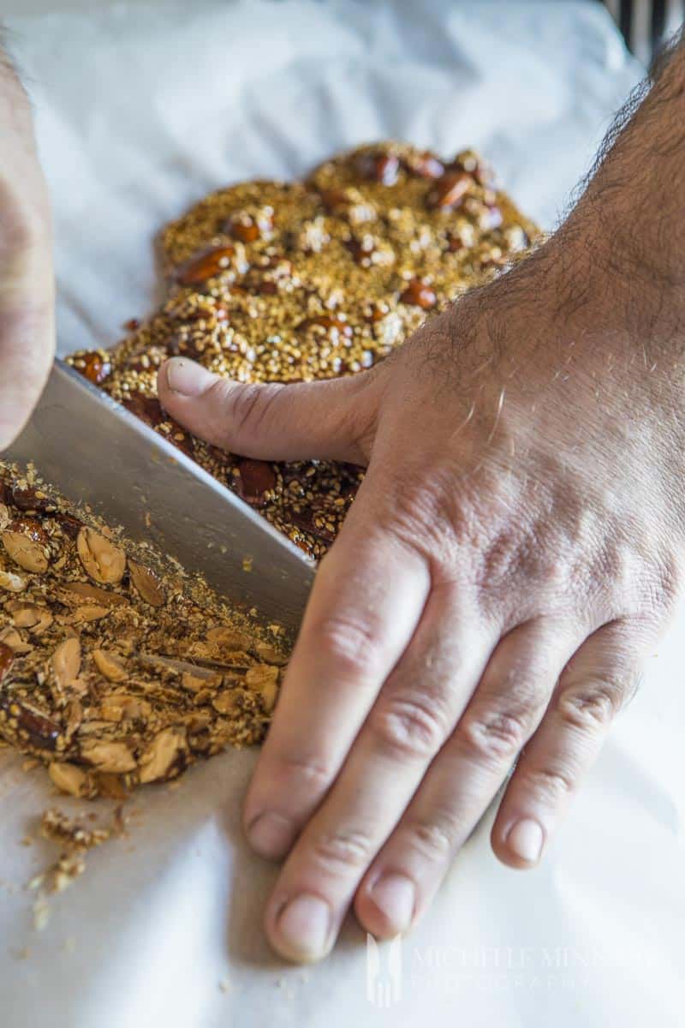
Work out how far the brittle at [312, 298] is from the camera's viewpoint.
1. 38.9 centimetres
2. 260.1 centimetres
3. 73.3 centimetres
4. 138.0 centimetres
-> 1.
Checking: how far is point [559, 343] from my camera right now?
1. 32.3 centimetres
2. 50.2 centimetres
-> 1.
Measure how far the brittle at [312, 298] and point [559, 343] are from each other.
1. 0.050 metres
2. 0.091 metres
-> 2.
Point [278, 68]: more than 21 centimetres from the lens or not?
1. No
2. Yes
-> 2.
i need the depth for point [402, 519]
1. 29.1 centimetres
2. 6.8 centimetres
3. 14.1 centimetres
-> 1.
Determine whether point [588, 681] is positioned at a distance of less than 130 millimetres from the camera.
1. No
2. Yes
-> 1.
